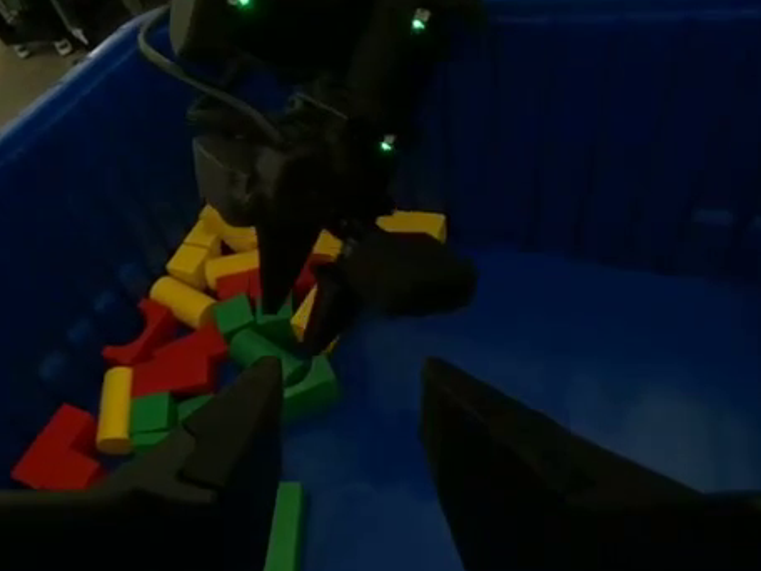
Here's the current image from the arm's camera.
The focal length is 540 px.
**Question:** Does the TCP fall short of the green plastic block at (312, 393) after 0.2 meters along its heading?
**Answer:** Yes.

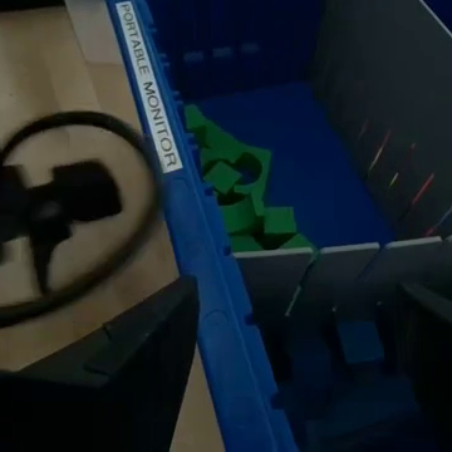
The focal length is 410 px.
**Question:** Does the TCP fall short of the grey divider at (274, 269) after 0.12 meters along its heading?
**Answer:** No.

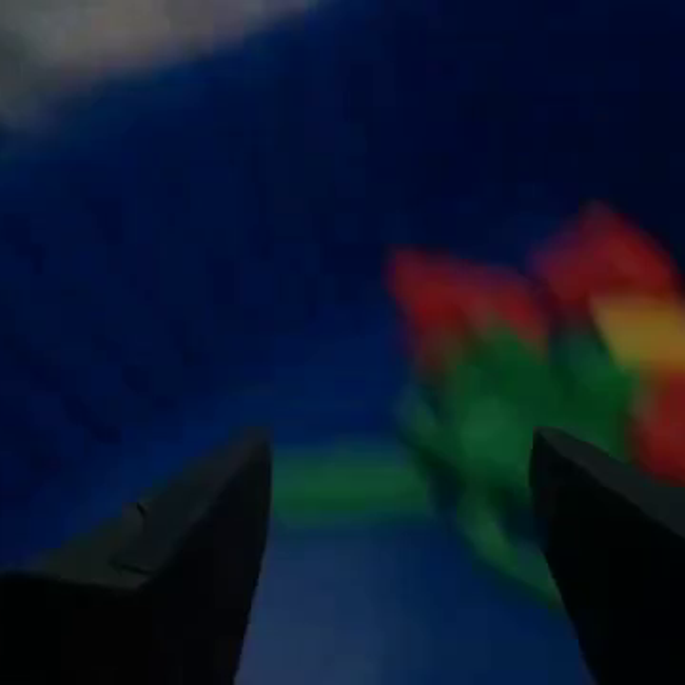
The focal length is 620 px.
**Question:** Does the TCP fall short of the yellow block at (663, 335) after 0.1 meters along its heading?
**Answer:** Yes.

